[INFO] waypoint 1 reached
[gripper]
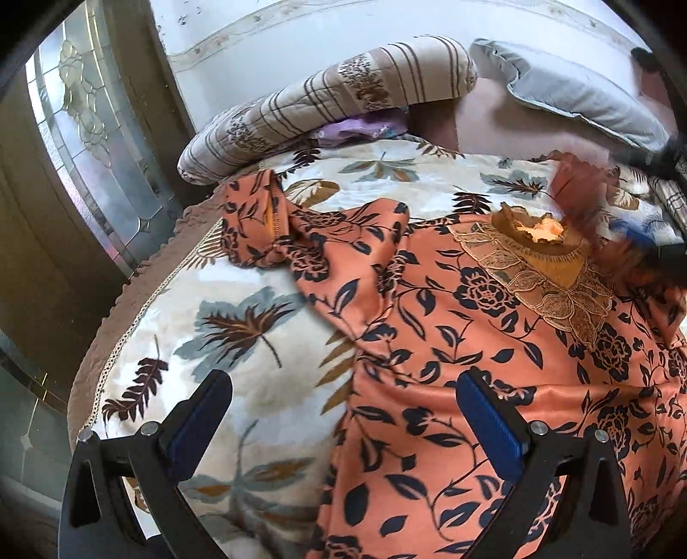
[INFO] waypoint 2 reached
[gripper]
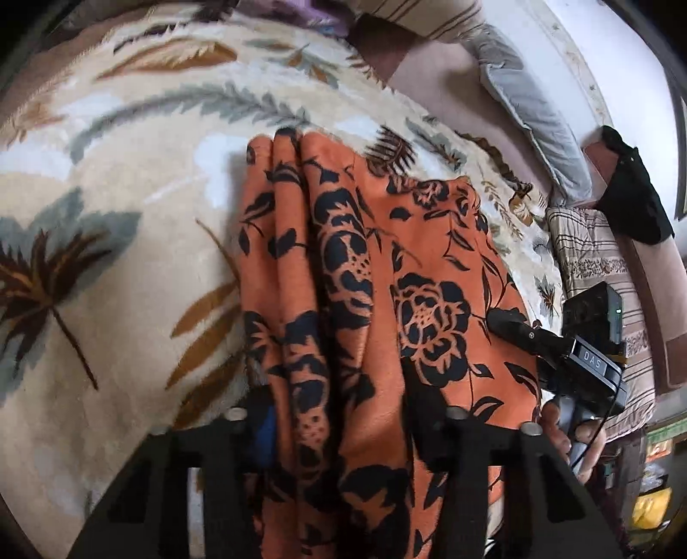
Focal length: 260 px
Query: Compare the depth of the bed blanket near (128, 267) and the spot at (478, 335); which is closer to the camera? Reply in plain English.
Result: The bed blanket near (128, 267) is closer to the camera.
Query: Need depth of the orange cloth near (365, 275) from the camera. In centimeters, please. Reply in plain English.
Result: That's 10.4 cm.
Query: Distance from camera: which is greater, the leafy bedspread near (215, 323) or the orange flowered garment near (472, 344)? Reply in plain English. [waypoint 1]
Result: My answer is the leafy bedspread.
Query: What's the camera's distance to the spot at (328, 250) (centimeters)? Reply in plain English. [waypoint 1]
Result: Looks like 24.6 cm.
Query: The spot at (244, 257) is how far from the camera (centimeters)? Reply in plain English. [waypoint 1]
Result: Maybe 32.5 cm.
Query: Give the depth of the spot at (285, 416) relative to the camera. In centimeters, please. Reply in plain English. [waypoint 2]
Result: The camera is 8.8 cm from the spot at (285, 416).
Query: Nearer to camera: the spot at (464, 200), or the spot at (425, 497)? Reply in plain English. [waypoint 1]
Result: The spot at (425, 497) is the nearer one.
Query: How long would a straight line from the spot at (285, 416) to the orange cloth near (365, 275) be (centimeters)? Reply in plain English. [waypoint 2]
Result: I get 6.2 cm.
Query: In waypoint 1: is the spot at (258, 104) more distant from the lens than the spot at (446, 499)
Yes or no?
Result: Yes
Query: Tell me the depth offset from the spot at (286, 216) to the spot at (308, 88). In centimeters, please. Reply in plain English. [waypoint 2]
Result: The spot at (308, 88) is farther by 12.7 cm.
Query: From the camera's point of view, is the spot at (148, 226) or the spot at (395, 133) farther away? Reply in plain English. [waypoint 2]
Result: The more distant is the spot at (395, 133).
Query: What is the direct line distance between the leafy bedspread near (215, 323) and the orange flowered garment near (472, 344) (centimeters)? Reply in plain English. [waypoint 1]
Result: Roughly 27.8 cm.
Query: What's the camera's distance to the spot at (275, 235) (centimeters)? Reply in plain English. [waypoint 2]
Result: The depth is 11.9 cm.
